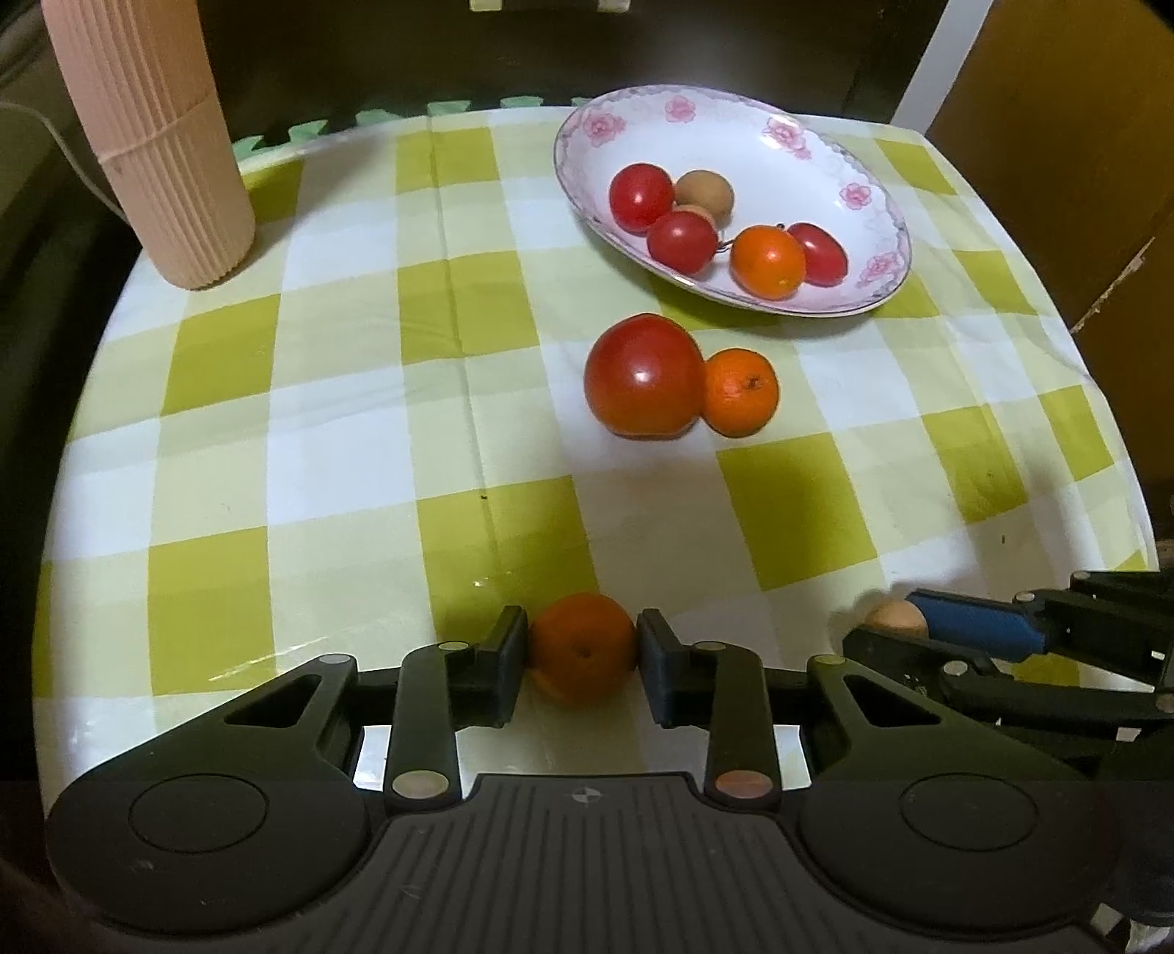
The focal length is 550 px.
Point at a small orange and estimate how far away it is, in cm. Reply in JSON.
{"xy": [739, 379], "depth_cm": 18.8}
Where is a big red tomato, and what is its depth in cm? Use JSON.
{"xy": [646, 369], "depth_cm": 17.3}
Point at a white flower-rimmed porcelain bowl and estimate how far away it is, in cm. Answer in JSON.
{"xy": [789, 177], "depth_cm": 26.2}
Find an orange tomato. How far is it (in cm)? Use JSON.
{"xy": [768, 263], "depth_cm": 20.3}
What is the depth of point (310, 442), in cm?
18.5
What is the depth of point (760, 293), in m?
0.214
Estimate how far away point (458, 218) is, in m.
0.235
